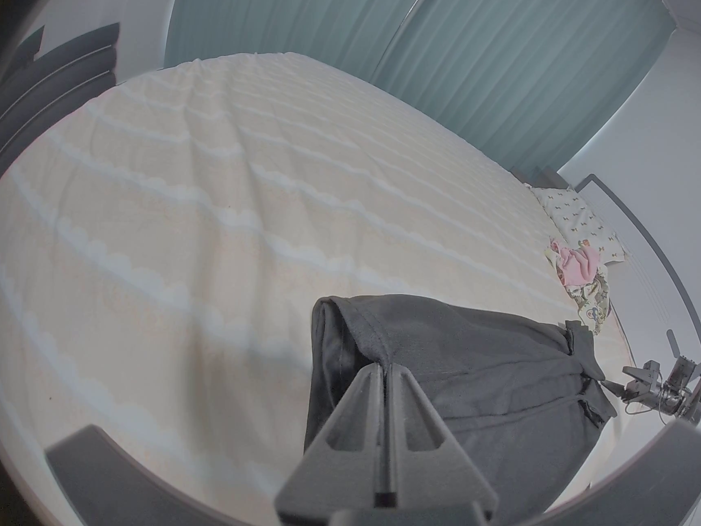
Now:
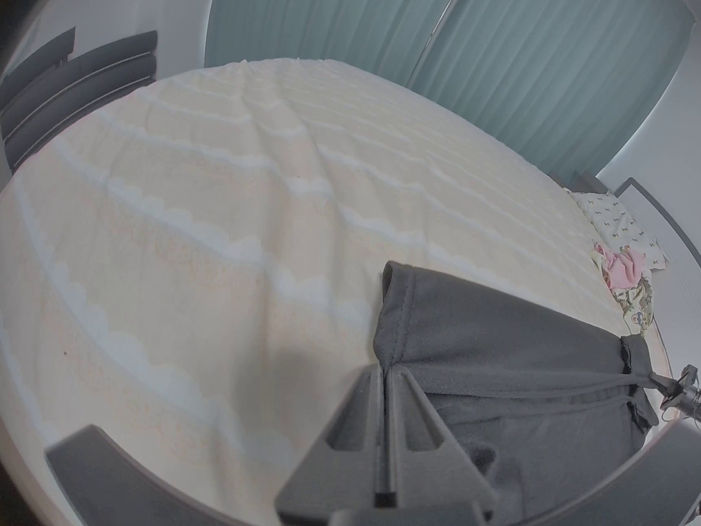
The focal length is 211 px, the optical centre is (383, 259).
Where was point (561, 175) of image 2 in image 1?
[523, 171]
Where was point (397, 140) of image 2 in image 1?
[343, 148]
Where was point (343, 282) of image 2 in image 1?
[268, 320]
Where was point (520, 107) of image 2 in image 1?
[484, 103]
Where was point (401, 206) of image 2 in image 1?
[334, 229]
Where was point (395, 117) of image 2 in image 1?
[347, 120]
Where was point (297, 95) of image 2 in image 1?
[243, 101]
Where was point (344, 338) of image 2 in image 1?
[268, 374]
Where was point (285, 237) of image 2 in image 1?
[213, 278]
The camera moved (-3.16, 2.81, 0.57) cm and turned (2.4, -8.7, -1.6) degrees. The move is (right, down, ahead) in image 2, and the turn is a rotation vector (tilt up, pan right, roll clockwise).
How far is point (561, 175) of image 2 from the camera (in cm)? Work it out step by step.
Match in image 1: (523, 171)
Lens distortion: too large to triangulate
Estimated depth ≈ 137.3 cm
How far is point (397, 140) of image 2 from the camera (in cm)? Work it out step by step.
Match in image 1: (343, 148)
Lens distortion: too large to triangulate
Estimated depth ≈ 29.7 cm
